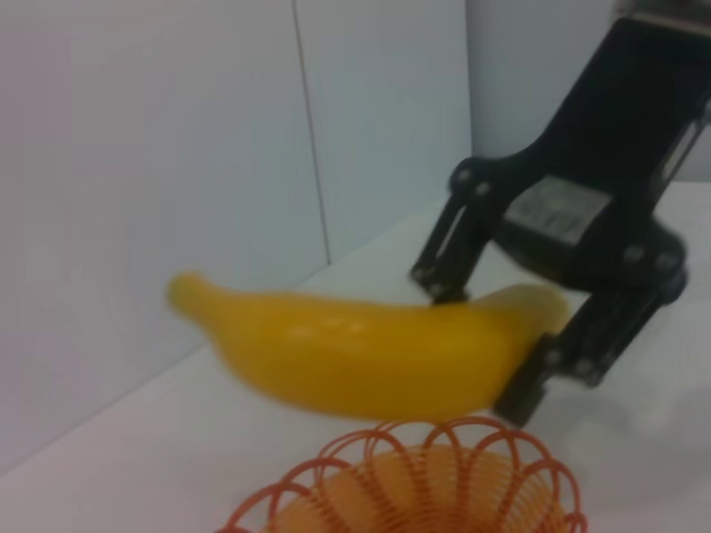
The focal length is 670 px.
**Question:** What's the additional depth of the spot at pixel x=432, y=56 compared with the basket near x=444, y=489 in mm? It may not be in the frame, in which case answer "missing".
**Answer:** roughly 486 mm

**Question:** depth of the spot at pixel x=224, y=478
Answer in mm.
**Answer:** roughly 398 mm

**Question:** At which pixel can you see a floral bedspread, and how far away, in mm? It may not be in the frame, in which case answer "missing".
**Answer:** missing

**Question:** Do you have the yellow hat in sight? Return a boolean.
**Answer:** false

**Question:** Do you have the banana in sight? Return a boolean.
**Answer:** true

